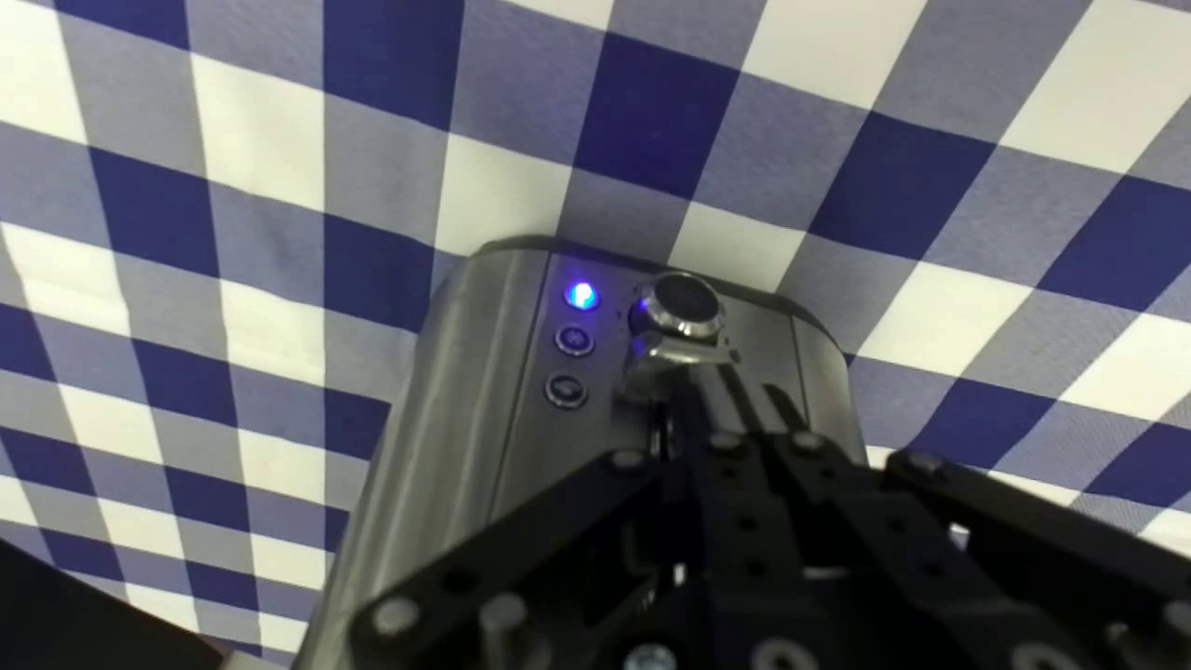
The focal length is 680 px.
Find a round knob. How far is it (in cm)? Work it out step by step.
Pixel: (680, 308)
Edge pixels: (639, 300), (723, 309)
Size in pixels = √((723 − 639)² + (309 − 300)²) = 84 px
True size ≈ 2.4 cm
Depth = focal length × true size ÷ size in pixels = 680 × 2.4 ÷ 84 = 19.4 cm
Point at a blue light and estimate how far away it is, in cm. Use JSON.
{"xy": [581, 296], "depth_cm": 19.8}
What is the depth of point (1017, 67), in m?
0.187
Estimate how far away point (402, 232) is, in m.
0.238
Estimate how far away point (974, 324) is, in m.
0.239
